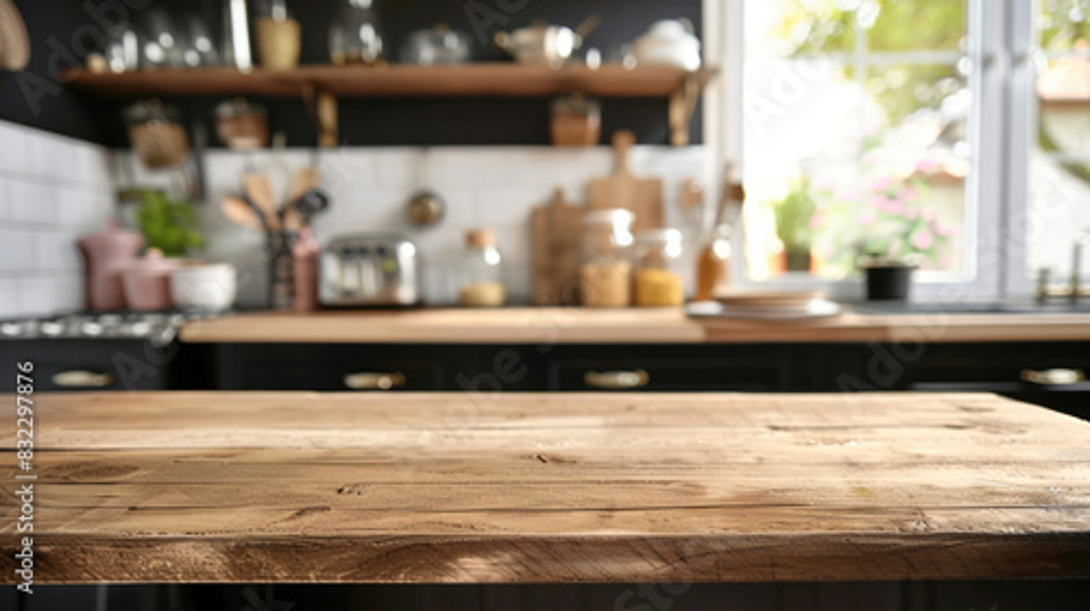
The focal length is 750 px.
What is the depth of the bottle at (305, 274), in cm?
231.6
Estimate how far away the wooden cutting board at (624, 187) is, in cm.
256.2
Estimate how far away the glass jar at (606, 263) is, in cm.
235.9
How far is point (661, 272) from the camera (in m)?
2.36
